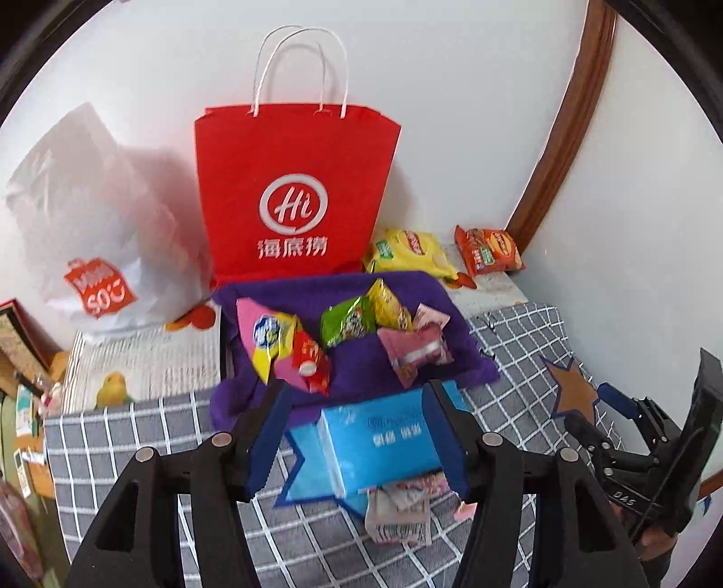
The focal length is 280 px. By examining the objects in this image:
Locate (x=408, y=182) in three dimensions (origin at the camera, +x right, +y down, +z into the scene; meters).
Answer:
(0.094, -0.240, 0.457)

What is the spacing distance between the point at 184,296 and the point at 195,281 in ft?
0.090

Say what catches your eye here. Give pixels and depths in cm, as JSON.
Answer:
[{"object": "tissue pack", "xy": [384, 443], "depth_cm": 23.5}]

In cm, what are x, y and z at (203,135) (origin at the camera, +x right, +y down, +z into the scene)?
(-15.4, -18.1, 20.5)

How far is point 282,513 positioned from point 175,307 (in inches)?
11.68

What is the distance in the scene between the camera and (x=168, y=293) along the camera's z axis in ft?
0.999

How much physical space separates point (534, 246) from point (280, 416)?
742 millimetres

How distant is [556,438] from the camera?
30.9 cm

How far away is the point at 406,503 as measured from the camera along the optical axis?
0.709 feet

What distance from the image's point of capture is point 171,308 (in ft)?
1.065

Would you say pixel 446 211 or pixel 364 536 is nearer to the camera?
pixel 364 536

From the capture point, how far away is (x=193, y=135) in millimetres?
267

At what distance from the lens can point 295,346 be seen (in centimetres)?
29.5

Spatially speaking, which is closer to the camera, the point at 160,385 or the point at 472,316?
the point at 160,385

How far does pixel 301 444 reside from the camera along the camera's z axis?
0.274 meters

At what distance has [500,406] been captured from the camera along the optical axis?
0.345 metres

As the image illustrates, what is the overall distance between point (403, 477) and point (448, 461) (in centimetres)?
17.5

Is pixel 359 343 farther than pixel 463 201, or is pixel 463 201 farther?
pixel 463 201
